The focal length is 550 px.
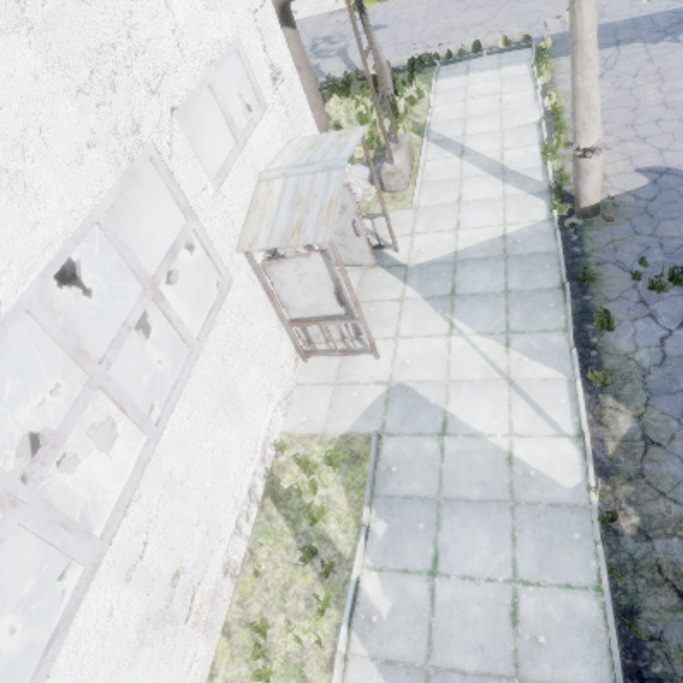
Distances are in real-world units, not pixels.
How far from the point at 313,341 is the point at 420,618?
16.4 feet

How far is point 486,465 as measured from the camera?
326 inches

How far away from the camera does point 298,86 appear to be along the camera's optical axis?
1089 centimetres

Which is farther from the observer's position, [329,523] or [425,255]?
[425,255]

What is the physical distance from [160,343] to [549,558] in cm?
856

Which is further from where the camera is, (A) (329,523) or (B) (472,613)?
(A) (329,523)

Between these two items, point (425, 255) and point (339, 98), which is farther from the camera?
point (339, 98)

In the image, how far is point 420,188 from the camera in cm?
1321

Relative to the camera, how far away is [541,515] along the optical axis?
764cm

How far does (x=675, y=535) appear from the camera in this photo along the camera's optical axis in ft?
23.0

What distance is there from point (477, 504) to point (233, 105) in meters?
16.9

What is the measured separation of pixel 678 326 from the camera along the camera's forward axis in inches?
343

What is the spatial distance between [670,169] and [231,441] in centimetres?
1024

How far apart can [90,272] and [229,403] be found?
28.7ft

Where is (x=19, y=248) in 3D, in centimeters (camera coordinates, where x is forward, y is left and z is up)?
(497, 291, 86)

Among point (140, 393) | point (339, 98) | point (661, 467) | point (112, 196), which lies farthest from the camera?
point (339, 98)

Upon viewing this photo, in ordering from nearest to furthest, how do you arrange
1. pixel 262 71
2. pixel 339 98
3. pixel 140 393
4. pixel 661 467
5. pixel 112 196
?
pixel 112 196
pixel 661 467
pixel 262 71
pixel 140 393
pixel 339 98

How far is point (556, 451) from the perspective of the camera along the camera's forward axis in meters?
8.10

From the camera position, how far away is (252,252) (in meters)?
8.94

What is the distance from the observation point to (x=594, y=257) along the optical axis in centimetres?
1015

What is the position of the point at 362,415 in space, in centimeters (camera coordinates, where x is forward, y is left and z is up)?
(950, -36, -118)

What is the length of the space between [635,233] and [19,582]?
39.9 feet

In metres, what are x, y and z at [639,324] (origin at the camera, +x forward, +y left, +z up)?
(8.97, -4.89, 0.32)
